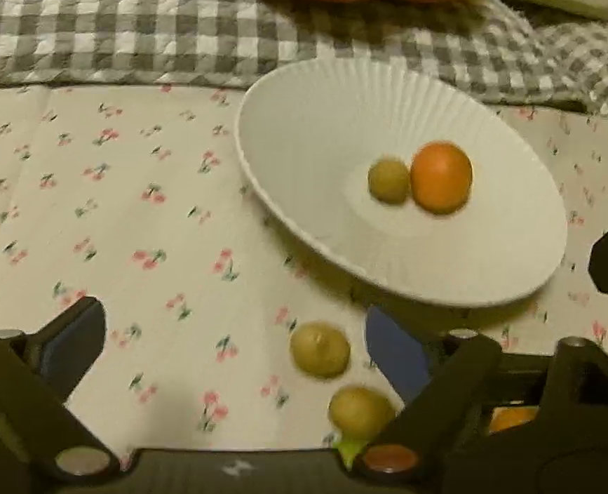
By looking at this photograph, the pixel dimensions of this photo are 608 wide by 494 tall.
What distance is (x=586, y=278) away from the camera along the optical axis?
1.026 feet

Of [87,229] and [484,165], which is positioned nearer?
[87,229]

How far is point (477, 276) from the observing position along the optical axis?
0.266 metres

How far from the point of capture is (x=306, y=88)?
0.329m

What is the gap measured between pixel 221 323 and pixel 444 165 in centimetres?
15.9

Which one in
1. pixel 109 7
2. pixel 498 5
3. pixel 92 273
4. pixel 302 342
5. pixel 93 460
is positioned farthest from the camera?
pixel 498 5

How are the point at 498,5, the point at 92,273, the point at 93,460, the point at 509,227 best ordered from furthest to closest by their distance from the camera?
the point at 498,5 > the point at 509,227 > the point at 92,273 > the point at 93,460

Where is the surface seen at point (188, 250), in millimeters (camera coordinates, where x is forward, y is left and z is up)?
(268, 60, -2)

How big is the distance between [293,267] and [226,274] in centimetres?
3.5

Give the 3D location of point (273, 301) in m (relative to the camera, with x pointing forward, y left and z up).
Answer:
(0.257, 0.014, -0.027)

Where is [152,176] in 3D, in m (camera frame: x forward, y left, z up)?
(0.298, 0.089, 0.041)

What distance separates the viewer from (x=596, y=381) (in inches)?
3.38

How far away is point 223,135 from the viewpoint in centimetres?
32.7

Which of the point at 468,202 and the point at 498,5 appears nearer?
the point at 468,202

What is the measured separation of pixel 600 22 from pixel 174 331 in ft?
2.040

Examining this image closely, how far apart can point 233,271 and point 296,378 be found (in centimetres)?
6.6

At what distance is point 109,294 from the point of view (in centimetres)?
24.3

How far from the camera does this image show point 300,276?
0.882 ft

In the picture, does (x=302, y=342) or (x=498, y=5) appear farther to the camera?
(x=498, y=5)

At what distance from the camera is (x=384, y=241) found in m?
0.291

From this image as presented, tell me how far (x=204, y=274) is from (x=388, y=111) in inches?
7.04

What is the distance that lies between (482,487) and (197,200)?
0.253m

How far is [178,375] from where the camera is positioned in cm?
22.4
